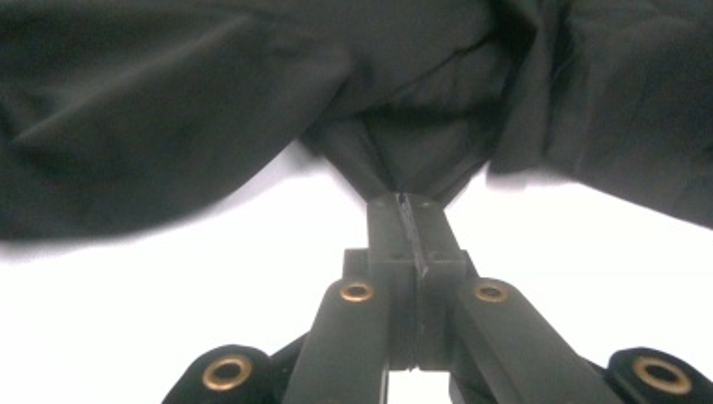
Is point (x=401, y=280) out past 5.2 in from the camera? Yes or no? no
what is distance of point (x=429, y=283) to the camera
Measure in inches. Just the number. 3.0
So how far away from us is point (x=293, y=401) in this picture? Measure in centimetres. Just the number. 5.0
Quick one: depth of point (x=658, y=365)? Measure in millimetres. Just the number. 55
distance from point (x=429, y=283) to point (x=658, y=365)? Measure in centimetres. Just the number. 3.6
